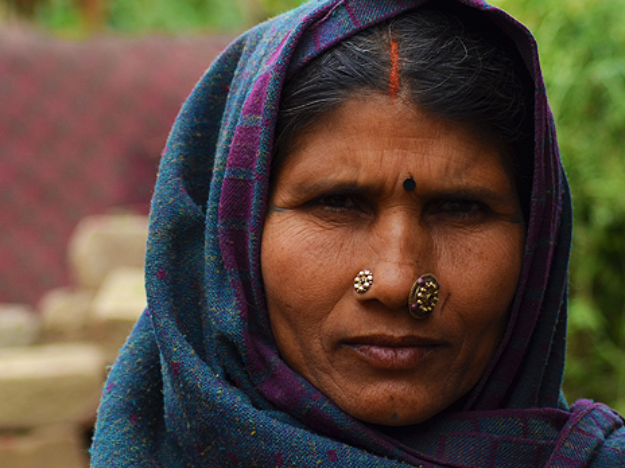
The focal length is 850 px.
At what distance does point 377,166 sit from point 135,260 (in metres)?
3.56

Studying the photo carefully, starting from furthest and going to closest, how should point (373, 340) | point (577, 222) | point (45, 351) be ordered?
1. point (45, 351)
2. point (577, 222)
3. point (373, 340)

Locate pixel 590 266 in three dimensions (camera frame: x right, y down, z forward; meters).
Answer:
(1.12, 0.13, 3.48)

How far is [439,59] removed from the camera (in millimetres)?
1277

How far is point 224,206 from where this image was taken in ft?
4.28

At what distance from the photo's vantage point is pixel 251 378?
133 cm

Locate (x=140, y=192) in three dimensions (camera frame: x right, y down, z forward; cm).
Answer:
(-106, -25, 521)

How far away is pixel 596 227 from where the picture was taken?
3.41m

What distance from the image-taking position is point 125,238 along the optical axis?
456 centimetres

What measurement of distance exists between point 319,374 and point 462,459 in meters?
0.25

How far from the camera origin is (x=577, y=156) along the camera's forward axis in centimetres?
347

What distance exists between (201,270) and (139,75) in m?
4.04

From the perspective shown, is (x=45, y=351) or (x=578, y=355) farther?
(x=45, y=351)

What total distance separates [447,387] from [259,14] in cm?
547

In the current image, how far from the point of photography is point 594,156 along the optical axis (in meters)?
3.47

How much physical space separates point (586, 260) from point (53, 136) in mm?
3218

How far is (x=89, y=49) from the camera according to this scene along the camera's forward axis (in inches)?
206

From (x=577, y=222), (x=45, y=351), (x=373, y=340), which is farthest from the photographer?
(x=45, y=351)

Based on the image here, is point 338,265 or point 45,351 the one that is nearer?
point 338,265

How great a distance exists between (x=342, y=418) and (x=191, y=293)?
33 cm

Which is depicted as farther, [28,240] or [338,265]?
[28,240]

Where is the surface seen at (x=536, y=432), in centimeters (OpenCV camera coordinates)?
(34, 30, 132)

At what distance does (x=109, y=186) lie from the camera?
5.17 meters
